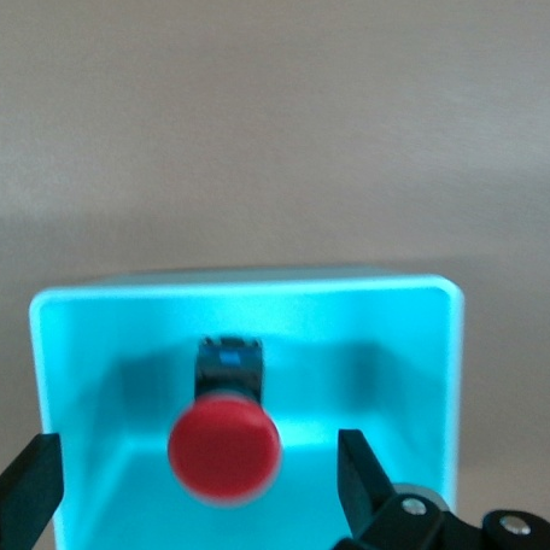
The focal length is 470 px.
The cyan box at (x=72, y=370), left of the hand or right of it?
left

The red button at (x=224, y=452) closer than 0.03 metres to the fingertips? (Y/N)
Y

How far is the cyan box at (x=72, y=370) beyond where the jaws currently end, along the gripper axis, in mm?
19

